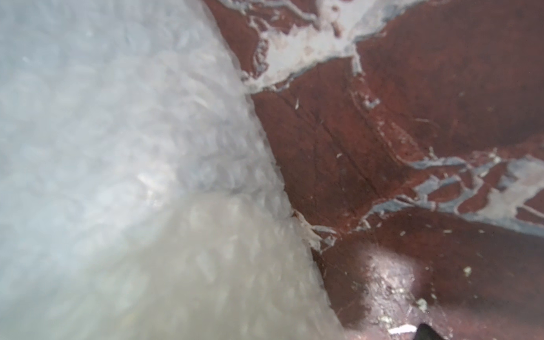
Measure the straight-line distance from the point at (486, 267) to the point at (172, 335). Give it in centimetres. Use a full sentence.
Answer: The distance separating the point at (486, 267) and the point at (172, 335) is roughly 10.3cm.
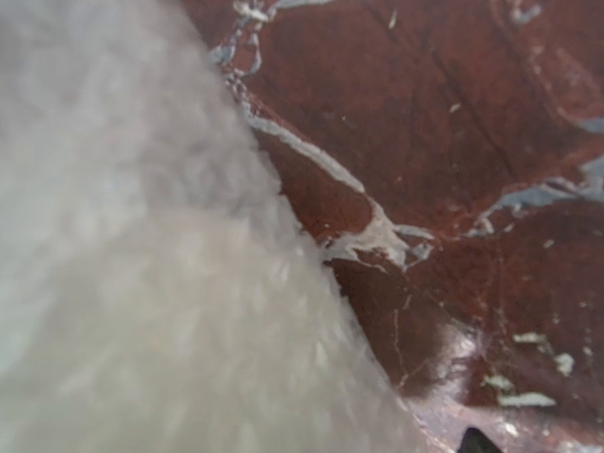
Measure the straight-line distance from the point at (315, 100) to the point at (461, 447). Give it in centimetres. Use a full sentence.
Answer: The distance separating the point at (315, 100) and the point at (461, 447) is roughly 9.1cm.
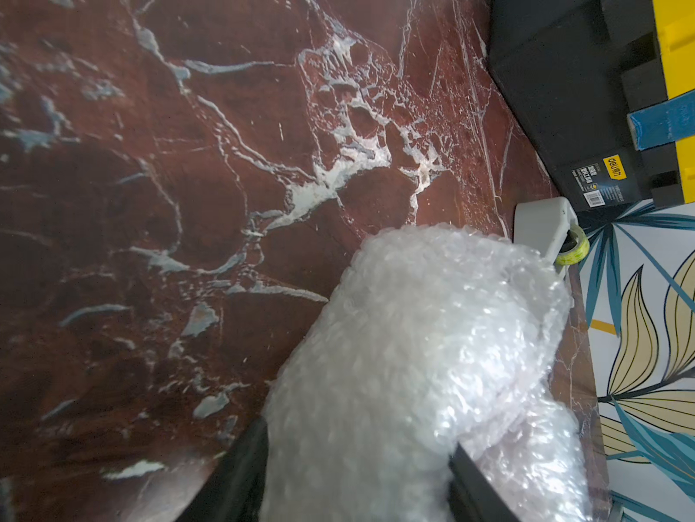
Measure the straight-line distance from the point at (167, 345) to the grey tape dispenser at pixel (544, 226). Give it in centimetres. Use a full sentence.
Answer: The distance separating the point at (167, 345) and the grey tape dispenser at pixel (544, 226) is roughly 35.6cm.
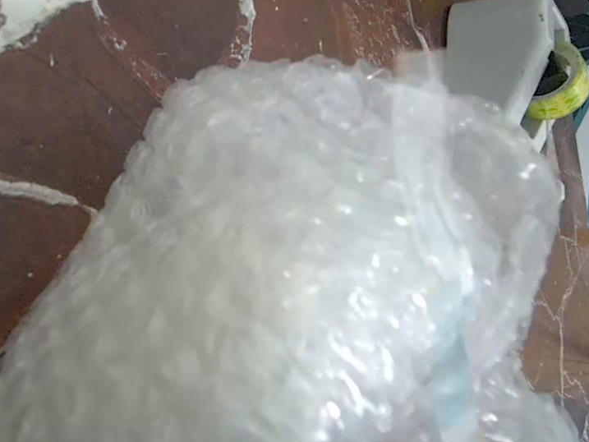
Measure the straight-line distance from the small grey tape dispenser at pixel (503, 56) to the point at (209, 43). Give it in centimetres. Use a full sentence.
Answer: The distance separating the small grey tape dispenser at pixel (503, 56) and the point at (209, 43) is roughly 21.1cm.
